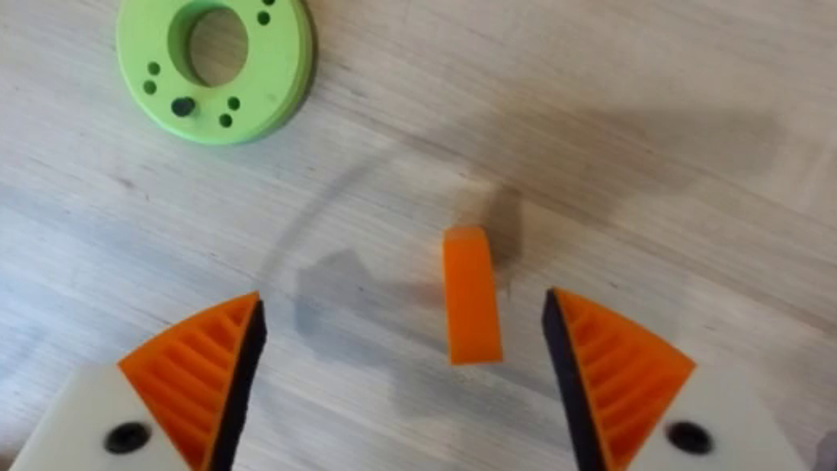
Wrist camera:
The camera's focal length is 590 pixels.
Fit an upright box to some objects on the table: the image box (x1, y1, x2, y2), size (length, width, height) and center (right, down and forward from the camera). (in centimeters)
1. orange rectangular block: [443, 226, 503, 365], [4.2, 1.9, 8.9], [2.0, 1.8, 25.0] cm

